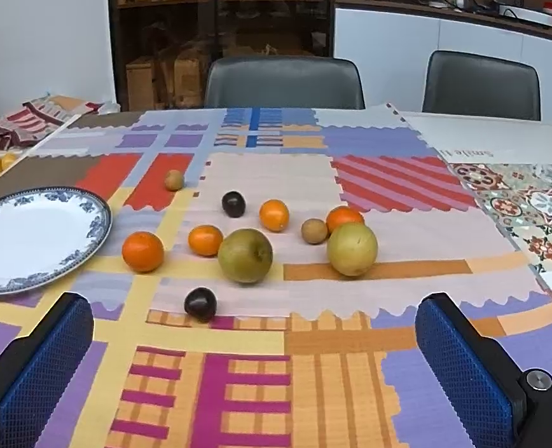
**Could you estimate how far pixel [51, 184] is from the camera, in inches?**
It's about 20.1 in away.

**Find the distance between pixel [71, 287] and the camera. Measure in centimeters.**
That's 33.4 cm.

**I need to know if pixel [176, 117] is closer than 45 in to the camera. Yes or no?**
yes

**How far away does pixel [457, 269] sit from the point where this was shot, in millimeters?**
Around 371 mm.

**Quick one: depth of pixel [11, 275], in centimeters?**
It's 33.1 cm away.

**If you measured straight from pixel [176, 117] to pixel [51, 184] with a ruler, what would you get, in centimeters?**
roughly 34.2 cm

